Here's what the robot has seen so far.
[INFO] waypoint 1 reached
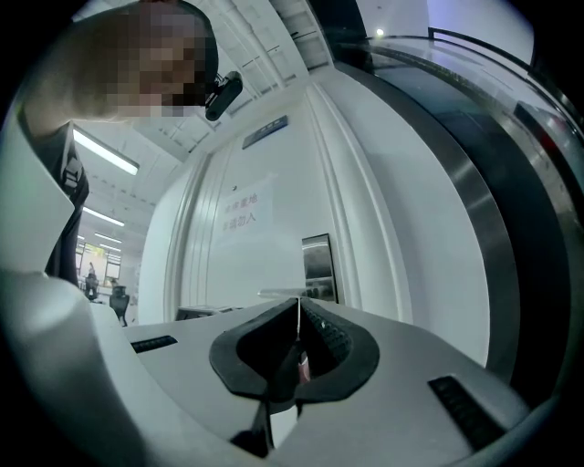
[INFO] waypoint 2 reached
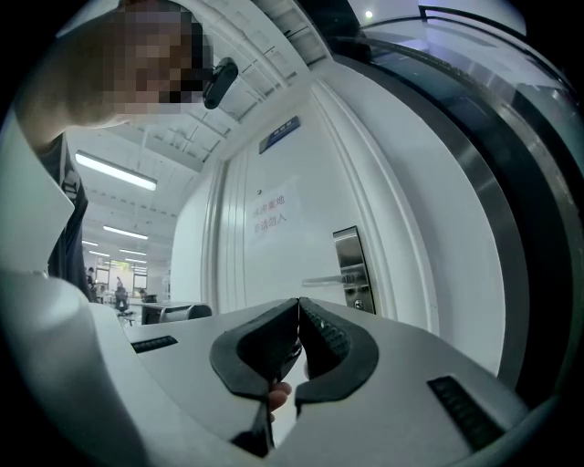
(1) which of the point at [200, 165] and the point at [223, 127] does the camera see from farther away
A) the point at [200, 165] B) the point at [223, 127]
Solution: A
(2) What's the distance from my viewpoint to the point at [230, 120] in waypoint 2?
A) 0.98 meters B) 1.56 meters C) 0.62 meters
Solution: A
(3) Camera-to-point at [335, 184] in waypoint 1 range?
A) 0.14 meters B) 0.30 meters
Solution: B
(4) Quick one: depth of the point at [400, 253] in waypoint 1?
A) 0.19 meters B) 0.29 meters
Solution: A
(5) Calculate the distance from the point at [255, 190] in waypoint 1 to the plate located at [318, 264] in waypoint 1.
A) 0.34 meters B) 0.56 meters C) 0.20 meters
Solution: A
